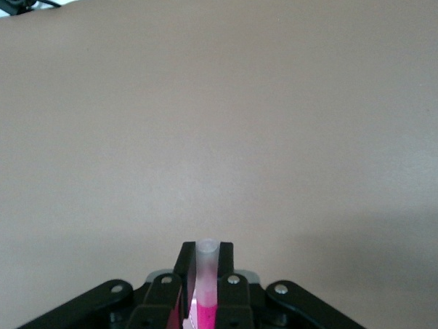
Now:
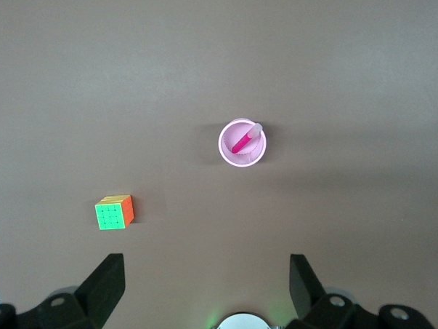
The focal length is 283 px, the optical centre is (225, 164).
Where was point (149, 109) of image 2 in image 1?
[78, 258]
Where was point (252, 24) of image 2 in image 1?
[227, 131]
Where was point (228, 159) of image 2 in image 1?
out of view
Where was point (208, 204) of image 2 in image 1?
out of view
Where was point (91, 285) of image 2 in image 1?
on the gripper
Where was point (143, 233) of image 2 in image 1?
out of view
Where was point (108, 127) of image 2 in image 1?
[21, 283]
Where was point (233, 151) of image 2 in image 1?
out of view
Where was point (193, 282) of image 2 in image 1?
out of view
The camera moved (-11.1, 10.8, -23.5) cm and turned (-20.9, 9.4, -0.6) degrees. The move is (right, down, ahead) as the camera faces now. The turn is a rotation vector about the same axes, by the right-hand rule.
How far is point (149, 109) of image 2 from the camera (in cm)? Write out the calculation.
Match in image 1: (78, 258)
Lens distortion: small
Corrected for the turn = (78, 258) rotated by (20.9, -9.4, 0.6) degrees = (22, 153)
Shift in x = 22 - 149 = -127 px
Pixels from centre = 22 - 225 = -203 px
Depth = (focal length * move right - pixels from centre * move ahead) / shift = (283 * (-11.1) - (-203) * (-23.5)) / (-127) = (-3141.3 - 4770.5) / (-127) = -7911.8 / (-127) = 62.3 cm
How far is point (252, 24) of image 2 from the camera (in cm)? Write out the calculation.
Match in image 1: (227, 131)
Lens distortion: small
Corrected for the turn = (227, 131) rotated by (20.9, -9.4, 0.6) degrees = (178, 15)
Shift in x = 178 - 252 = -74 px
Pixels from centre = 178 - 225 = -47 px
Depth = (focal length * move right - pixels from centre * move ahead) / shift = (283 * (-11.1) - (-47) * (-23.5)) / (-74) = (-3141.3 - 1104.5) / (-74) = -4245.8 / (-74) = 57.4 cm
